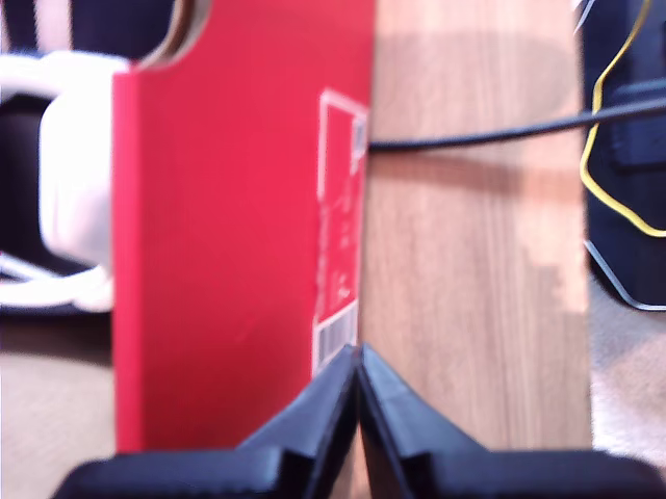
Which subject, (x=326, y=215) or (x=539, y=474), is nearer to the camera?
(x=539, y=474)

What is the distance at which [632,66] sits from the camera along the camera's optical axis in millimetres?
798

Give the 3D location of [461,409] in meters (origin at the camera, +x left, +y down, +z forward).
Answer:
(-0.045, 0.058, 0.184)

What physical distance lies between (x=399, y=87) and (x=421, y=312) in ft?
0.279

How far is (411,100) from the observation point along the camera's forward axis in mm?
171

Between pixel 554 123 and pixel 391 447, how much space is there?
4.64 inches

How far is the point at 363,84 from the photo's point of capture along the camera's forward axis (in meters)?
0.166

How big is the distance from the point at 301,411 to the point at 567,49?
13.8cm

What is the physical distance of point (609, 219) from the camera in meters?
0.905

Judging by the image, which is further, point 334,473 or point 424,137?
point 424,137

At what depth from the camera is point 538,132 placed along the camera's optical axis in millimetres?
154

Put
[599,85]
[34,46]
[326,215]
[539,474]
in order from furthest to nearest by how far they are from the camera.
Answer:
[599,85] > [34,46] > [326,215] > [539,474]

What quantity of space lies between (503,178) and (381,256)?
0.175 feet

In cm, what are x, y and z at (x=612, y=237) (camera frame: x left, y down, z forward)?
(-51.4, -4.2, 91.0)

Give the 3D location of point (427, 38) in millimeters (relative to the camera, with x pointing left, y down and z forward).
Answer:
(-29, -78, 166)

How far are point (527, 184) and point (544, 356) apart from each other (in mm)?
61

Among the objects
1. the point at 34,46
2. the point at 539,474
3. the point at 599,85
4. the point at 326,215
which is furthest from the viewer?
the point at 599,85

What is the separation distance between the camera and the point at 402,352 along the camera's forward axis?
0.189m

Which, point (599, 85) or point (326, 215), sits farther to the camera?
point (599, 85)

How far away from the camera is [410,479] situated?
69mm

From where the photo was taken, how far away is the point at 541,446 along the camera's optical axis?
0.174 meters

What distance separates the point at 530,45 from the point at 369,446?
134 millimetres

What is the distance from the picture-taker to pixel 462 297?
6.94 inches
